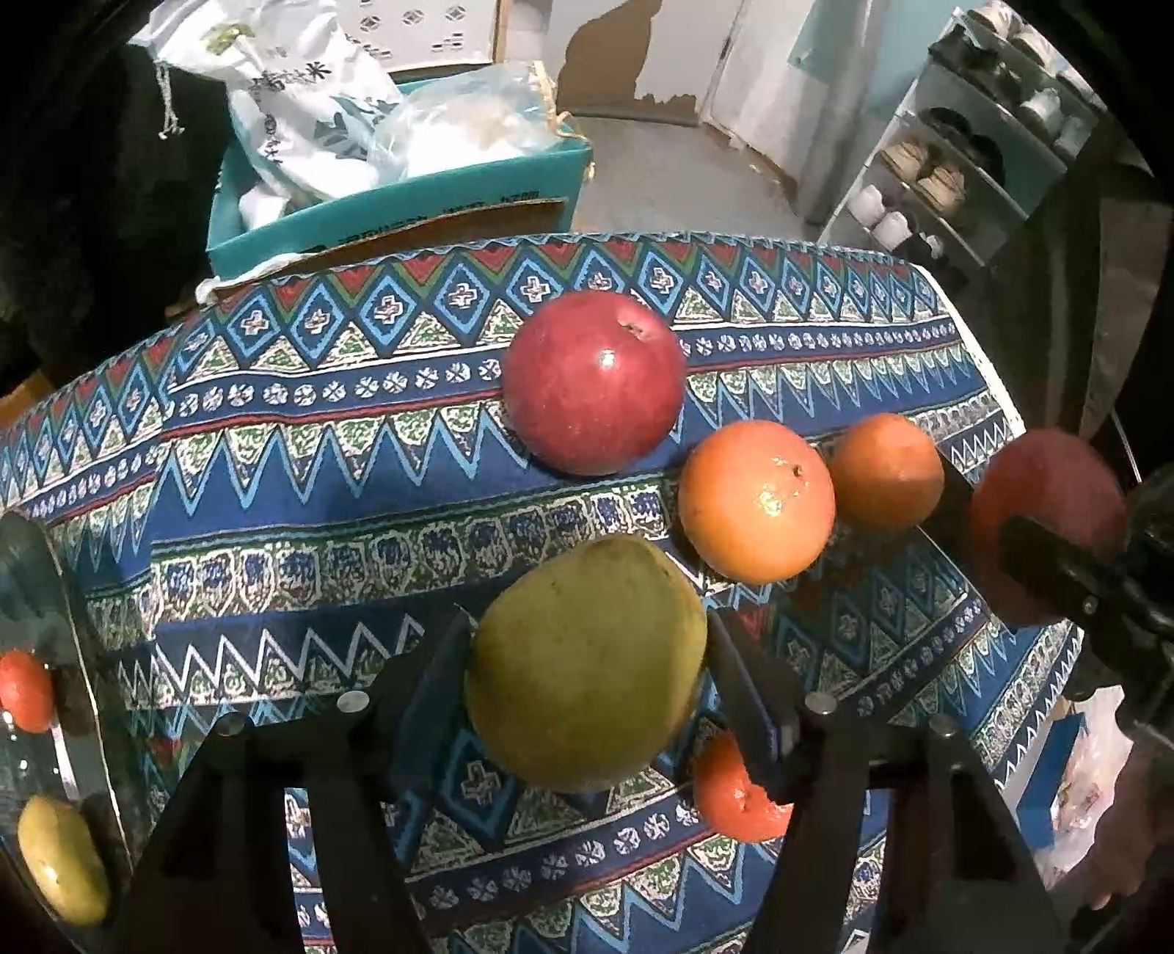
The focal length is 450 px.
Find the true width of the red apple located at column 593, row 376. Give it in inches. approx. 2.7 inches
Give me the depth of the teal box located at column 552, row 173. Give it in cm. approx. 33.2 centimetres
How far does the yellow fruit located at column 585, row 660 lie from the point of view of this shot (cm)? approx. 8.6 centimetres
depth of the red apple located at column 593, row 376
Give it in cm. approx. 14.1 centimetres
